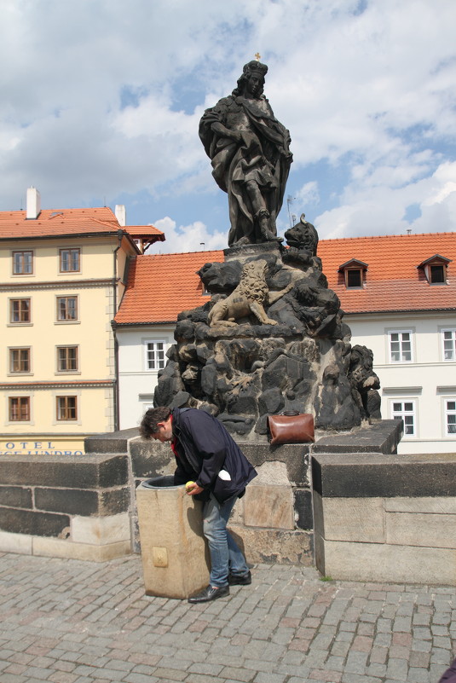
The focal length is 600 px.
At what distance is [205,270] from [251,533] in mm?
3181

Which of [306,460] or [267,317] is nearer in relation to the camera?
[306,460]

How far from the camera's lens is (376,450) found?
14.5 ft

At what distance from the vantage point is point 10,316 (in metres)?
26.0

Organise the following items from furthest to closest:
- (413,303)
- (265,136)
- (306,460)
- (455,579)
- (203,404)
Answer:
1. (413,303)
2. (265,136)
3. (203,404)
4. (306,460)
5. (455,579)

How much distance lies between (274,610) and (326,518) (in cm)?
71

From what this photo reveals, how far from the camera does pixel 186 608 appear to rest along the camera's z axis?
3.63 meters

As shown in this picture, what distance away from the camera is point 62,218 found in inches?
1098

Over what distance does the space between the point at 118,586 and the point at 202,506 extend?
2.90 ft

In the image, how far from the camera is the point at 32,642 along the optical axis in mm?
3271

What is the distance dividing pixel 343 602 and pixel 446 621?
61cm

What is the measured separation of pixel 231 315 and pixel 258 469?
2021mm

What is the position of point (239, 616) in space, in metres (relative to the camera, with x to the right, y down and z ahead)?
(0.07, 1.60, 3.47)

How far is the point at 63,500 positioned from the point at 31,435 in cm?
2166

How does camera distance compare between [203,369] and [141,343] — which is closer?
[203,369]

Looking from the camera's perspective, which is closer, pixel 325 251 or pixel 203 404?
pixel 203 404

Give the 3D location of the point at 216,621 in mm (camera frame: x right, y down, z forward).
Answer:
(-64, 1607, 3424)

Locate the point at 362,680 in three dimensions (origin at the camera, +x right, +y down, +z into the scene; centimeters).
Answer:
(62, 155, 273)

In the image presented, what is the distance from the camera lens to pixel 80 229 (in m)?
25.9

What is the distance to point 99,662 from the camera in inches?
118

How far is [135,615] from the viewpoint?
357cm

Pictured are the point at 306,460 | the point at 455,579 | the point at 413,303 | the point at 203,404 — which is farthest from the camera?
the point at 413,303

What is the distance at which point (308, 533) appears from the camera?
441cm
